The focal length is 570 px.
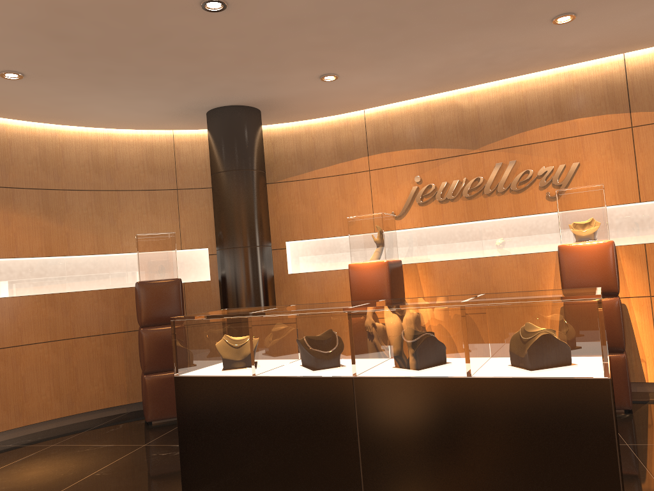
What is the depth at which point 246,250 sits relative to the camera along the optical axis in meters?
6.06

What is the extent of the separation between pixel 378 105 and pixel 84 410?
15.7ft

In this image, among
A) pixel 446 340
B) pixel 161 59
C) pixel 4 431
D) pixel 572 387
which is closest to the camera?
pixel 572 387

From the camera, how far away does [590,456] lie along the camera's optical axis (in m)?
2.56

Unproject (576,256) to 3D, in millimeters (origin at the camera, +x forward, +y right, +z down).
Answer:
(5037, 2218, 94)

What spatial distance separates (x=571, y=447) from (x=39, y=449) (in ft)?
15.7

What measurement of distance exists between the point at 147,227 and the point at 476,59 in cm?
416

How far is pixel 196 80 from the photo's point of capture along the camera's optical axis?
530cm

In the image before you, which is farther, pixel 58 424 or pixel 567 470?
pixel 58 424

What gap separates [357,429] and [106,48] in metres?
3.44

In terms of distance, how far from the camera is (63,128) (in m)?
6.43

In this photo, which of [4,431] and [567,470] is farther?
[4,431]

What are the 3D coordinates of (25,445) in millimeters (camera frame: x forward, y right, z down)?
(5511, -2936, 1942)

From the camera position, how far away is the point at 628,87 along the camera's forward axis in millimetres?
5590

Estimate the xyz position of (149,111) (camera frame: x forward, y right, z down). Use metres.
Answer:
(6.10, -1.91, -1.44)

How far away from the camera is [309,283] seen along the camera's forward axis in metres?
7.00

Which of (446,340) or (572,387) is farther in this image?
(446,340)

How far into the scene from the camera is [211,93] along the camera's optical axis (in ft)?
18.6

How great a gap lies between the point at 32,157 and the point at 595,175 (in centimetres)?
595

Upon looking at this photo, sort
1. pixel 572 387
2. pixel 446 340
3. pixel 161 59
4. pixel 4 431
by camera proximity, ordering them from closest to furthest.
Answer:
pixel 572 387, pixel 446 340, pixel 161 59, pixel 4 431

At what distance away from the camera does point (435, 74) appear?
5.68 meters

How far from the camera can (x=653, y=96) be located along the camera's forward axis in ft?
18.0

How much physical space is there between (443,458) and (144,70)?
3981 millimetres
